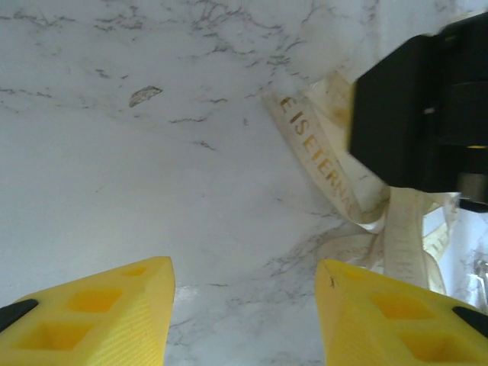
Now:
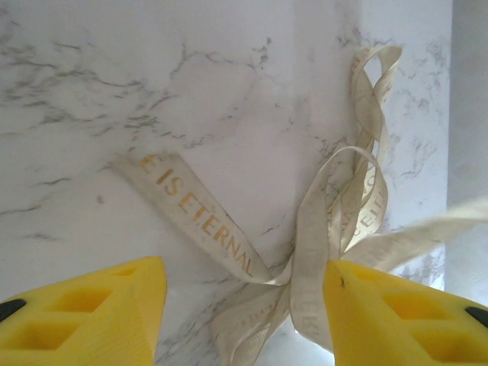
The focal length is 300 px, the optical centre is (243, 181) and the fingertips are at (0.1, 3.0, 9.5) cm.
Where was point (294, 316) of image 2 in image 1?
[387, 261]
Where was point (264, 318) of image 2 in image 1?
[363, 255]
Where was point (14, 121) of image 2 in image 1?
[197, 47]
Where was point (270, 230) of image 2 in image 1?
[365, 177]
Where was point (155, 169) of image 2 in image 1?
[290, 110]
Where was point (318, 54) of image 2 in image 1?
[416, 16]
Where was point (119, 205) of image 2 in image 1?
[260, 132]
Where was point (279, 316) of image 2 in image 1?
[375, 257]
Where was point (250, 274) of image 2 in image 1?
[351, 217]
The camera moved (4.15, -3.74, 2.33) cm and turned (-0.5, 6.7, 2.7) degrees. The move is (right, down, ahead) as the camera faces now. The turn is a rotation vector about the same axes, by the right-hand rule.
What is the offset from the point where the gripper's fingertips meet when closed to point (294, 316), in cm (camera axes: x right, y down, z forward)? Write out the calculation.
In image 1: (387, 261)
Lens distortion: small
Corrected for the turn = (387, 261) rotated by (0.5, -6.7, -2.7) degrees = (349, 249)
Parallax in y = 249 − 316 = -67 px
Pixels from centre = 249 − 181 = 68 px
Depth = (focal length × move down − pixels from centre × move ahead) / parallax = (300 × (-3.74) − 68 × 2.33) / (-67) = (-1122 − 158.44) / (-67) = -1280.44 / (-67) = 19.1 cm
Right of the camera = (x − centre x) × depth / focal length = (294 − 243) × 19.1 / 300 = 3.2 cm
Down from the camera = (y − centre y) × depth / focal length = (316 − 181) × 19.1 / 300 = 8.6 cm
From the fingertips = (right, down, depth) − fingertips = (3.2, 8.6, 19.1) − (0.1, 3.0, 9.5) = (3.1, 5.6, 9.6) cm
Between the fingers? no
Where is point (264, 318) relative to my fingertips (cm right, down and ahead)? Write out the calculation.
In image 1: (363, 255)
Lens distortion: small
Corrected for the turn = (363, 255) rotated by (0.5, -6.7, -2.7) degrees = (327, 245)
Parallax in y = 245 − 318 = -73 px
Pixels from centre = 245 − 181 = 64 px
Depth = (focal length × move down − pixels from centre × move ahead) / parallax = (300 × (-3.74) − 64 × 2.33) / (-73) = (-1122 − 149.12) / (-73) = -1271.12 / (-73) = 17.4 cm
Right of the camera = (x − centre x) × depth / focal length = (264 − 243) × 17.4 / 300 = 1.2 cm
Down from the camera = (y − centre y) × depth / focal length = (318 − 181) × 17.4 / 300 = 7.9 cm
From the fingertips = (right, down, depth) − fingertips = (1.2, 7.9, 17.4) − (0.1, 3.0, 9.5) = (1.1, 4.9, 7.9) cm
Between the fingers? no
